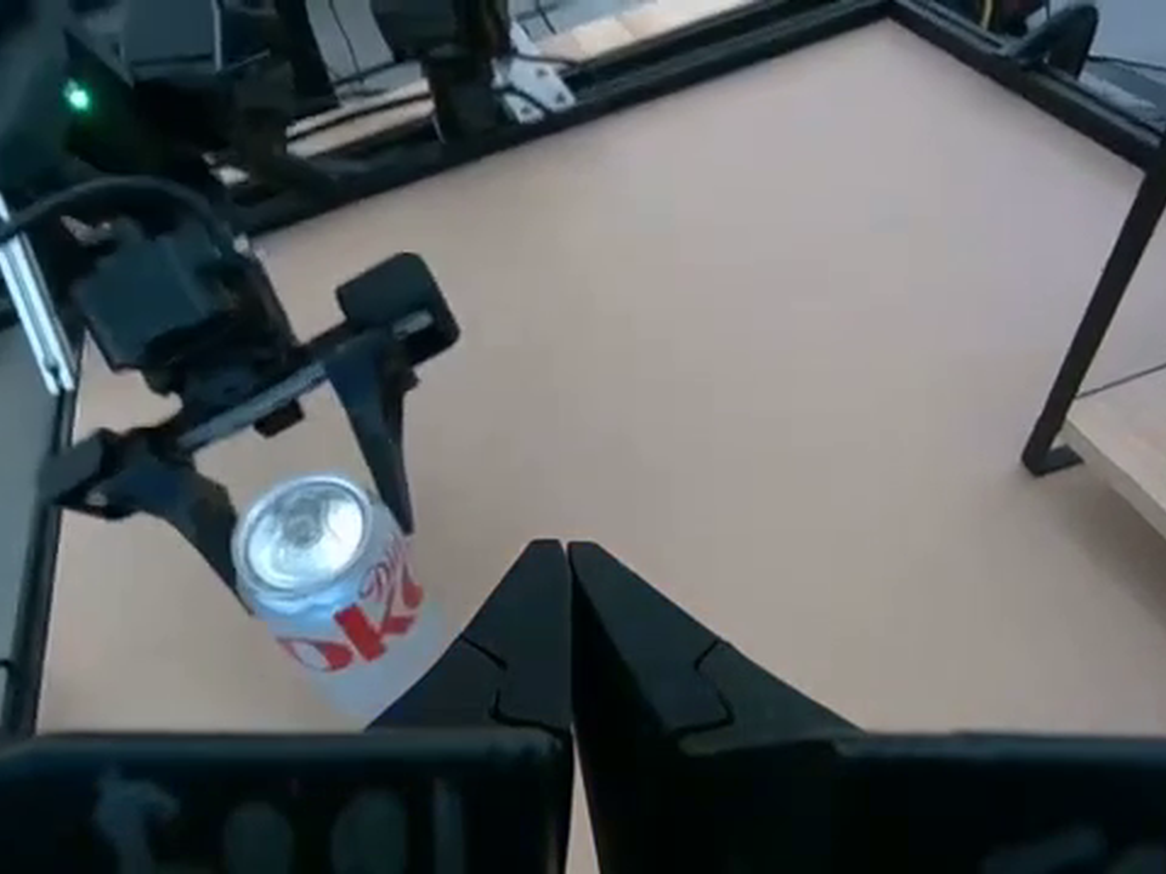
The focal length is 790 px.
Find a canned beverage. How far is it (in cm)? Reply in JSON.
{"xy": [331, 591], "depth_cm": 27.2}
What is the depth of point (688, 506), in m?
0.409
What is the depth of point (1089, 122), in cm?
52.0
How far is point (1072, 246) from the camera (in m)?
0.467
